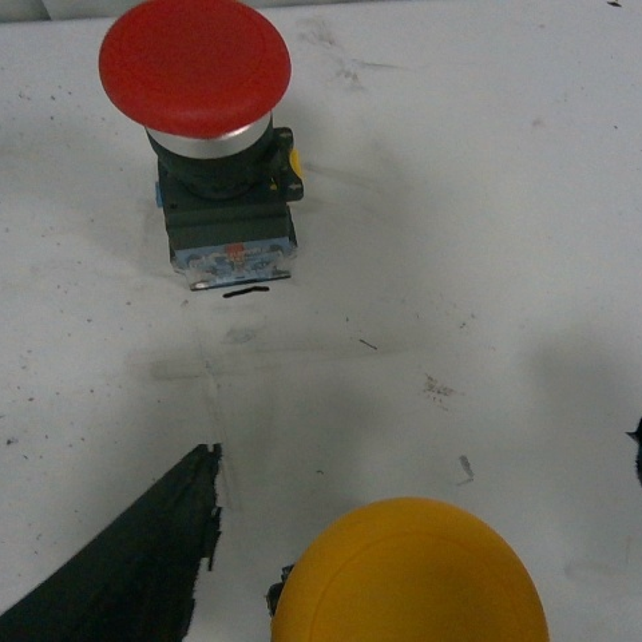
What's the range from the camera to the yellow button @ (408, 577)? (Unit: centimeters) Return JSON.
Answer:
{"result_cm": 7.2}
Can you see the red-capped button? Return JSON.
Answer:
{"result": true}
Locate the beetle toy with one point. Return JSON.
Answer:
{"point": null}
